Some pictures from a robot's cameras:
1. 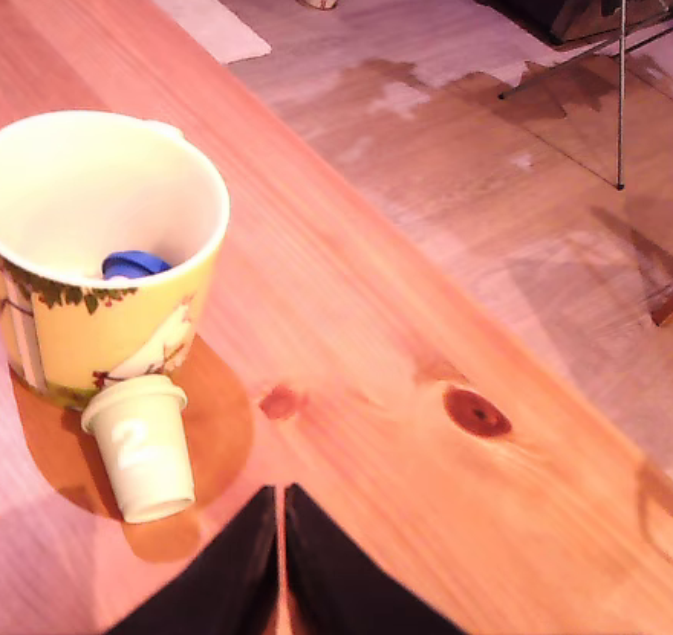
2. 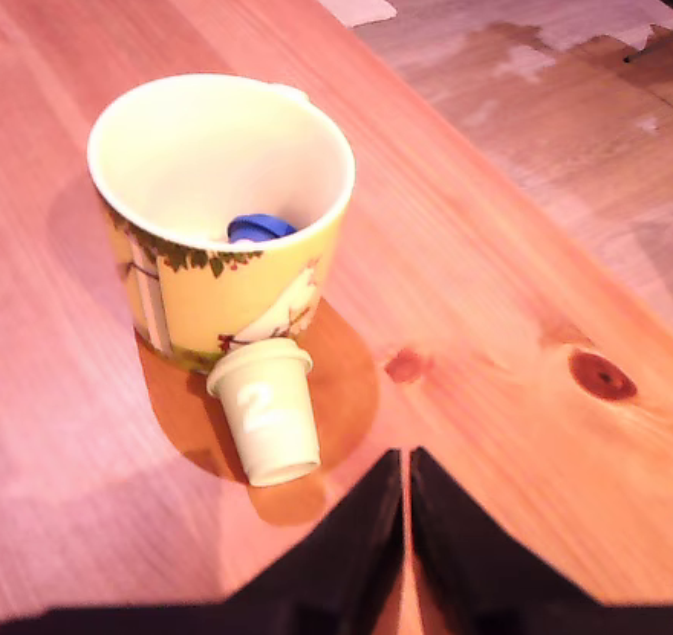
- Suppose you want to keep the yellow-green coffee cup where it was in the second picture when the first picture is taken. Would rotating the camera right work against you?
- yes
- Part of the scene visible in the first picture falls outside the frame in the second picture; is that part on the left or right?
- right
